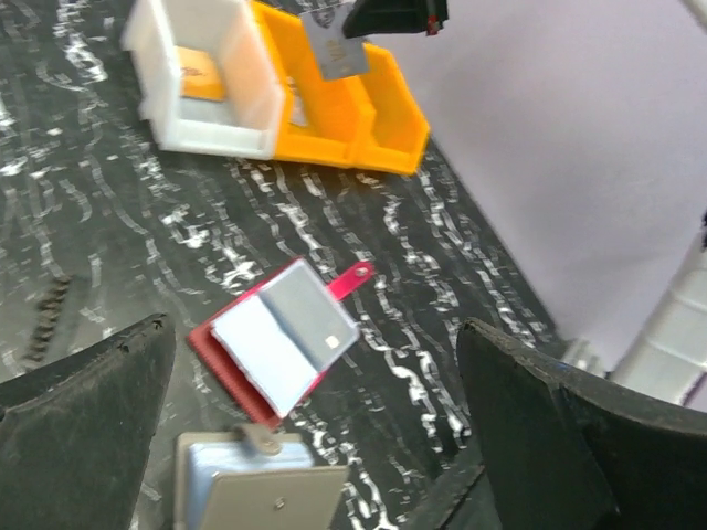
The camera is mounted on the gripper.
Work out whether the flat grey case near (243,486) or the silver-grey credit card near (335,44) is the more distant one. Tell me briefly.
Answer: Looks like the silver-grey credit card.
I want to know how far the dark red card holder near (276,342) is from the camera. Report lengths in inches. Answer in a sentence.
Answer: I'd estimate 16.3 inches.
checking depth order, the spot at pixel (650,110) or the grey card near (309,315) nearer the camera? Answer in a sentence.
Answer: The grey card near (309,315) is closer to the camera.
From the camera's viewpoint, is the spot at pixel (516,221) closer in than the spot at pixel (96,367)? Yes or no?
Answer: No
Depth-wise, the spot at pixel (143,27) or the spot at pixel (31,105): which comes first? Tell me briefly.
Answer: Looks like the spot at pixel (31,105).
